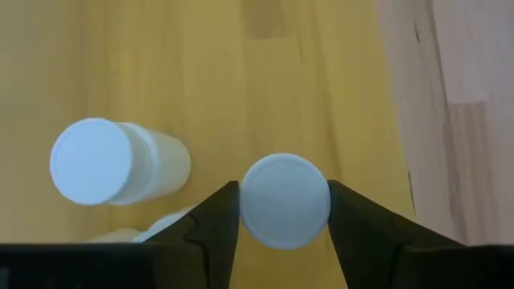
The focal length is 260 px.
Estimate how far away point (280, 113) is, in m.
0.173
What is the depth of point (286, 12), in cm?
17.9
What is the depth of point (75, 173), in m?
0.103
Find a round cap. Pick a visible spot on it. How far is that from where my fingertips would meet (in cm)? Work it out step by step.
Where the fingertips would meet: pixel (282, 190), depth ≈ 10.9 cm
Round cap: pixel (284, 195), depth ≈ 9.8 cm
Ahead = object depth - fingertip depth = 9.8 - 10.9 = -1.1 cm
Right of the fingertips ≈ 0.0 cm
Down from the fingertips ≈ 0.0 cm
Distance = √(ahead² + right² + down²) = √((-1.1)² + 0.0² + 0.0²) = 1.1 cm
